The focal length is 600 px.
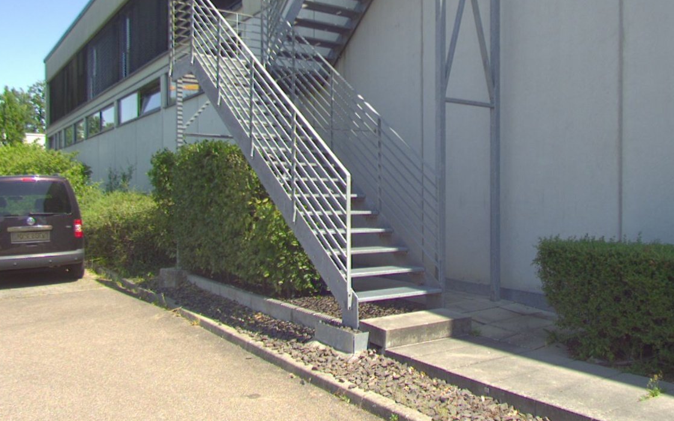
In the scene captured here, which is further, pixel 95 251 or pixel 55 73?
pixel 55 73

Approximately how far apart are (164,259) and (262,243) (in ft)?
15.4

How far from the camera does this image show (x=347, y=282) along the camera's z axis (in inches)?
217

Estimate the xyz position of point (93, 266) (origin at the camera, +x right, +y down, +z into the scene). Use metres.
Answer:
(-4.90, 1.10, 12.53)

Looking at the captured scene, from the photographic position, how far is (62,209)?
10850 millimetres

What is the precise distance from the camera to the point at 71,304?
349 inches

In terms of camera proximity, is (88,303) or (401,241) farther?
(88,303)

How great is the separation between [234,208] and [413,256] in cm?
231

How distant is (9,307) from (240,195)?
13.6ft

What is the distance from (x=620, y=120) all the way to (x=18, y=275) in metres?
9.93

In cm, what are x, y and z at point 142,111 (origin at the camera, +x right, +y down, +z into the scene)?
(-633, -317, 2005)

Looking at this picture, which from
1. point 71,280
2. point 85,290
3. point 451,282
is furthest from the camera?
point 71,280

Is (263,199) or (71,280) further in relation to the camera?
(71,280)

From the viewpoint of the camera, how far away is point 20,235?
10.2m

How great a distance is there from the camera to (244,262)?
7.03m

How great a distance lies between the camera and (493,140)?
21.5 feet

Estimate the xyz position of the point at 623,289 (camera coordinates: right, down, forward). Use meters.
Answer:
(2.05, 0.55, 4.16)

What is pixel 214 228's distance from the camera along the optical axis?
7743 mm

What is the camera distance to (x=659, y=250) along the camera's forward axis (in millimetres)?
4178

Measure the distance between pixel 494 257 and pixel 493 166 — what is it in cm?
105

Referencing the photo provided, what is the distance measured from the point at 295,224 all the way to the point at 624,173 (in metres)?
3.20

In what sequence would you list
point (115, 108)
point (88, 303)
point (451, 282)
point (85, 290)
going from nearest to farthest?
point (451, 282) < point (88, 303) < point (85, 290) < point (115, 108)

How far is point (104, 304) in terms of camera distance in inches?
347
